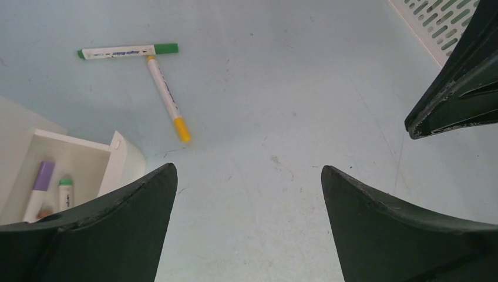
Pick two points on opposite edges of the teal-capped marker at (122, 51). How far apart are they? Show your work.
True span ≈ 12.4 cm
Endpoints: (77, 54), (178, 48)
Apparent span = √((178 − 77)² + (54 − 48)²) = 101 px
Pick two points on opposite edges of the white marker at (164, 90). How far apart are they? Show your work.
True span ≈ 12.3 cm
Endpoints: (149, 56), (187, 141)
Apparent span = √((187 − 149)² + (141 − 56)²) = 93 px
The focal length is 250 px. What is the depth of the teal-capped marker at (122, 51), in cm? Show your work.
Depth = focal length × true span / apparent span = 250 × 12.4 / 101 = 30.7 cm
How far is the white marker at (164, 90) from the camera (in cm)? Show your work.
Depth = focal length × true span / apparent span = 250 × 12.3 / 93 = 33.1 cm
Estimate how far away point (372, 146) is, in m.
0.359
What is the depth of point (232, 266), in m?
0.291
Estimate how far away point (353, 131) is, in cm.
36.0
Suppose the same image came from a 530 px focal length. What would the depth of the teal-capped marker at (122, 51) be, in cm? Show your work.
Depth = focal length × true span / apparent span = 530 × 12.4 / 101 = 65.1 cm
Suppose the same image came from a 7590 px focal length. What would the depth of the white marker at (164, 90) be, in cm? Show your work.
Depth = focal length × true span / apparent span = 7590 × 12.3 / 93 = 1003.8 cm
